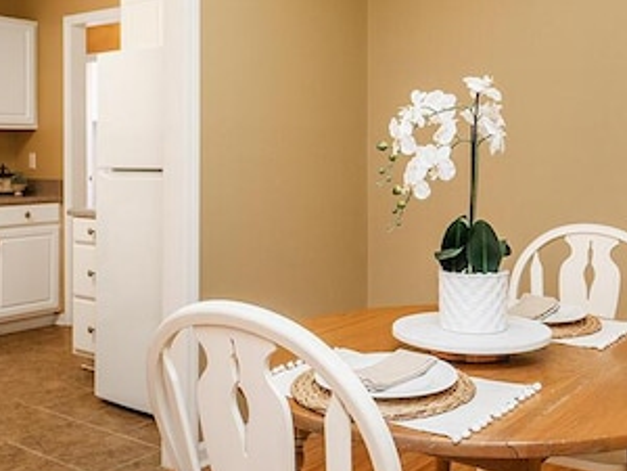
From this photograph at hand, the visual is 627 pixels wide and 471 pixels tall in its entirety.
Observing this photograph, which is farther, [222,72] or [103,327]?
[103,327]

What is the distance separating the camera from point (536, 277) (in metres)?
2.29

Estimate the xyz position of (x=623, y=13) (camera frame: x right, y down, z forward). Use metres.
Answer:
(1.21, -0.87, 2.81)

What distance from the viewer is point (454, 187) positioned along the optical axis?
134 inches

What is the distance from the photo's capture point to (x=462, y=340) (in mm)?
1600

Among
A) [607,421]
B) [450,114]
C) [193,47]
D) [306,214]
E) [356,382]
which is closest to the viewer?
[356,382]

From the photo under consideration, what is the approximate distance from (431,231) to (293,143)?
29.3 inches

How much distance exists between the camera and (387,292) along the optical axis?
3665mm

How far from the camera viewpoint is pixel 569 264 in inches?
86.8

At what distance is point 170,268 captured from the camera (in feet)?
9.59

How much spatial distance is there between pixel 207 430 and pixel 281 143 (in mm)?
2179

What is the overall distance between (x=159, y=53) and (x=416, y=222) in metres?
1.36

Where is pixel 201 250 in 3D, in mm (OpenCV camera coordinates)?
(-397, 46, 2921)

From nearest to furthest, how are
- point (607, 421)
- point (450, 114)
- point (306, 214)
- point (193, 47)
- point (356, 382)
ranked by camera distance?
1. point (356, 382)
2. point (607, 421)
3. point (450, 114)
4. point (193, 47)
5. point (306, 214)

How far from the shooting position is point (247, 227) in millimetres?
3104

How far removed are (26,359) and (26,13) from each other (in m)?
2.48

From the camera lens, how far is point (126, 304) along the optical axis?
3.61m

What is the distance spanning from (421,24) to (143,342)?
187cm

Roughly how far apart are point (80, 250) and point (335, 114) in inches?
67.4

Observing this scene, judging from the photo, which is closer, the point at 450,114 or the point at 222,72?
the point at 450,114

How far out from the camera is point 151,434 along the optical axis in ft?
10.9

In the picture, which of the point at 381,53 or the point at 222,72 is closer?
the point at 222,72

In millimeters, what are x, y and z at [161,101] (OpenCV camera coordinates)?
(-642, -586, 3407)
